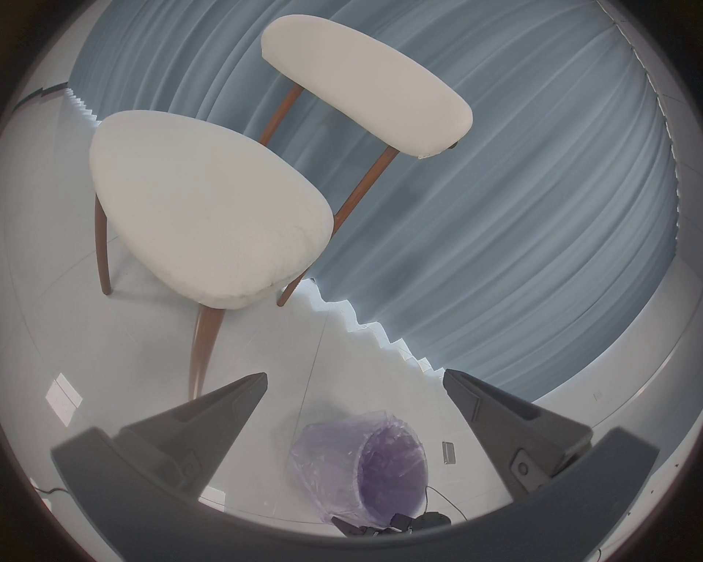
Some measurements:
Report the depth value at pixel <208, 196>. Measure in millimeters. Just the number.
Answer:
148
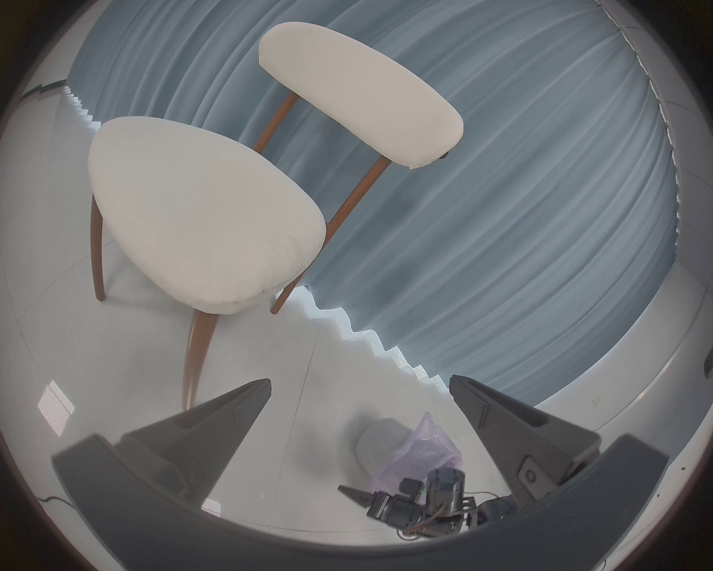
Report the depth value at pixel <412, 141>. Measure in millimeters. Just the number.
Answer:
286
